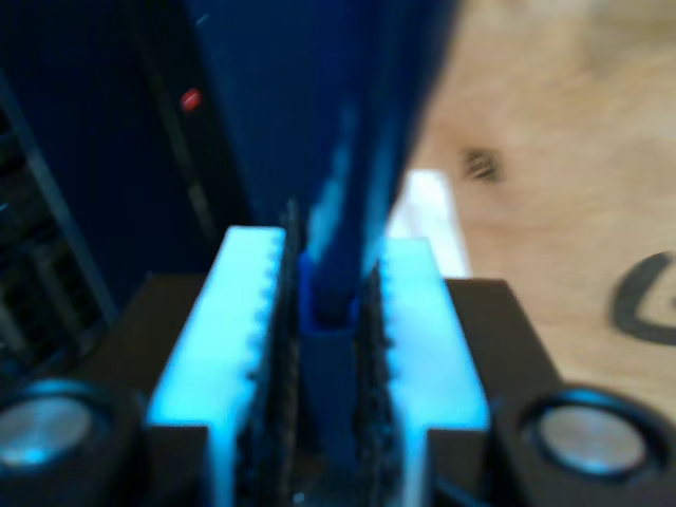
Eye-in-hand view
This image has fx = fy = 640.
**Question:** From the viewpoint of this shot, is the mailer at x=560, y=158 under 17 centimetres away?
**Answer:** No

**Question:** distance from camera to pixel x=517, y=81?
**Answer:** 26.6 centimetres

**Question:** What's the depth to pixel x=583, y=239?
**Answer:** 29.5 centimetres

